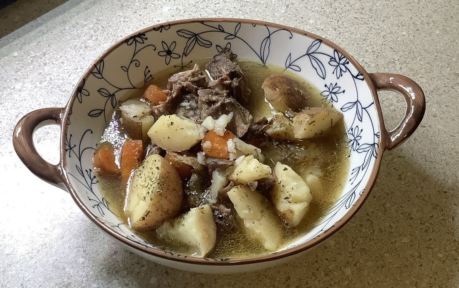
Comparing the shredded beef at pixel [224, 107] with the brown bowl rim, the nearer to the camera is the brown bowl rim.
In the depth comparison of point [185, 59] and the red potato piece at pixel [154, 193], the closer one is the red potato piece at pixel [154, 193].
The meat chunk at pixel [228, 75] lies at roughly 0.34 metres from the camera.
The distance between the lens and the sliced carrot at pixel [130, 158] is 0.31 metres.
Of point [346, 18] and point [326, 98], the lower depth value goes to point [326, 98].
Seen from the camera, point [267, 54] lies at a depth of 0.36 metres.
